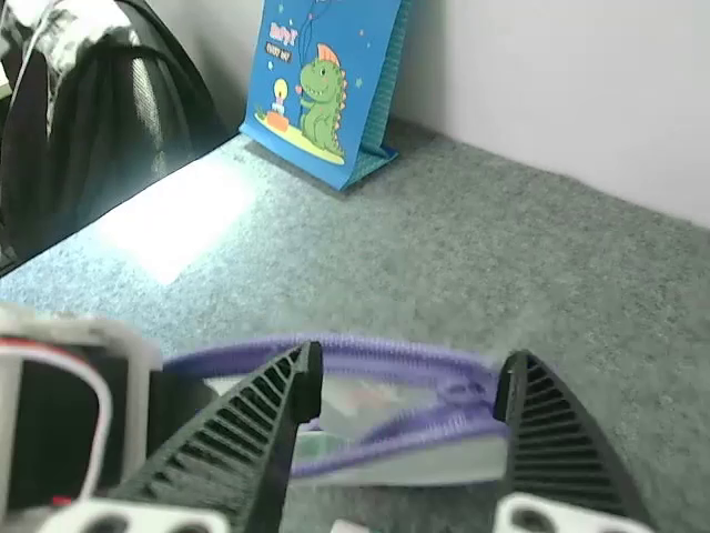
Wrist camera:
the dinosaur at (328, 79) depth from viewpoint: 50.6 cm
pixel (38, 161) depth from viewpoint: 62.3 cm
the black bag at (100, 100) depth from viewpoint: 59.0 cm
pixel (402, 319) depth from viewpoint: 39.9 cm
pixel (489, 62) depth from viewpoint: 46.6 cm
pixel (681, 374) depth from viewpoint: 33.3 cm
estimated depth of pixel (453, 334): 38.2 cm
